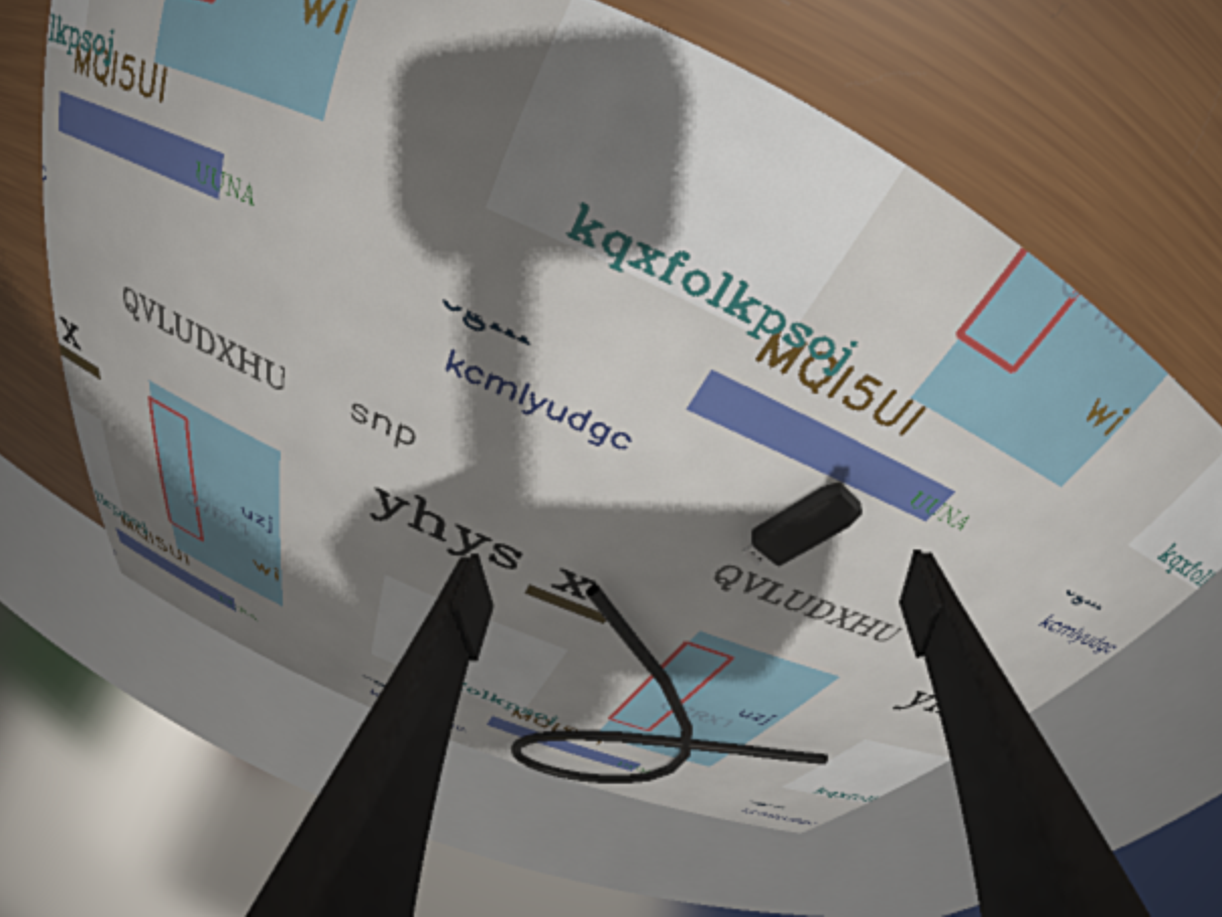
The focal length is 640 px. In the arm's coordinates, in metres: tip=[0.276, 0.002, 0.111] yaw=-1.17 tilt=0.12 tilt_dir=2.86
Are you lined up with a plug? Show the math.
Plug: pixel (804, 526)
Going straight down, the gripper lands at: (709, 432)
Offset right in the picture ≈ 0.030 m
Offset up in the picture ≈ -0.029 m
Picture right, in the arm's axes = (cos(yaw), sin(yaw)) = (cos(-1.17), sin(-1.17)) = (0.390, -0.921)
Picture up, in the arm's axes = (-sin(yaw), cos(yaw)) = (0.921, 0.390)
Move = offset right × picture right + offset up × picture up = 0.030 × (0.390, -0.921) + (-0.029) × (0.921, 0.390) = (-0.015, -0.039) m
Target = tip + move = (0.276, 0.002) + (-0.015, -0.039) = (0.261, -0.037) m
Length of the move = √((-0.015)² + (-0.039)²) = 0.042 m
Lined up (within 0.02 m)? 0.042 ≥ 0.02, so no
